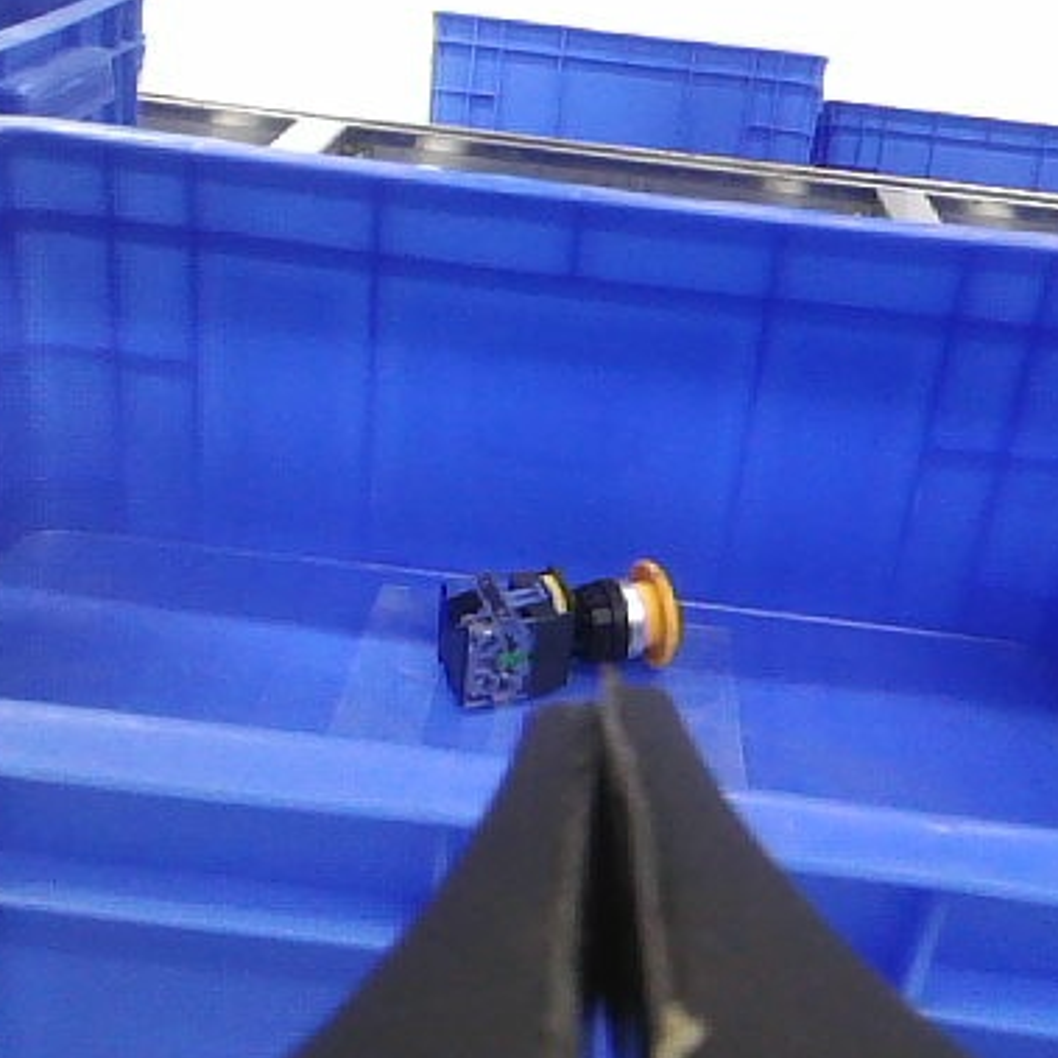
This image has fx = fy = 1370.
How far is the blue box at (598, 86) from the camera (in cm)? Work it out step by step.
Actual size ≈ 41.8 cm
Endpoints: (433, 67), (816, 111)
Size in the image = √((816 - 433)² + (111 - 67)²) = 386 px
Depth = focal length × actual size / size in the image = 1370 × 41.8 / 386 = 148.4 cm
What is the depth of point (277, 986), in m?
0.21
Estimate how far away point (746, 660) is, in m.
0.50
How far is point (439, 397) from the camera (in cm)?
50.1
